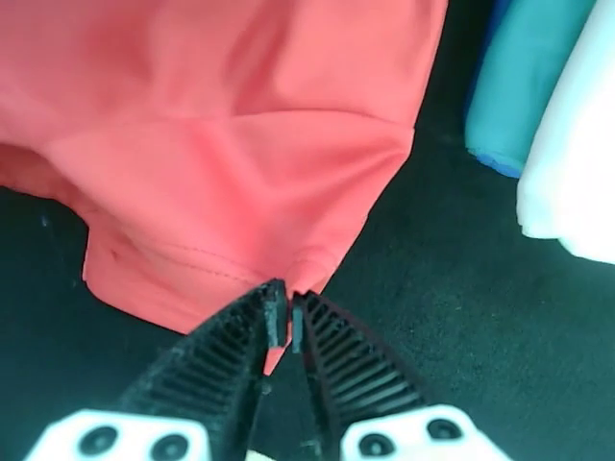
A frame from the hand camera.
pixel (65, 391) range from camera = 24.8 cm
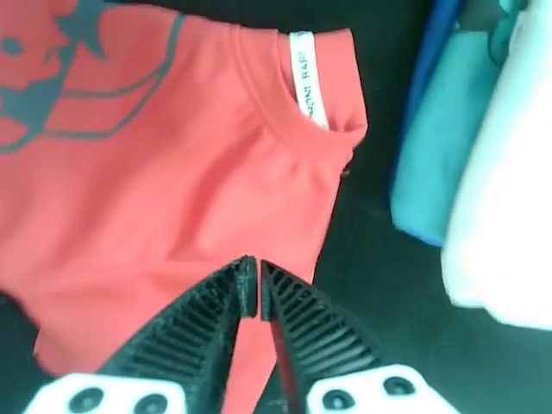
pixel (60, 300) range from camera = 19.5 cm
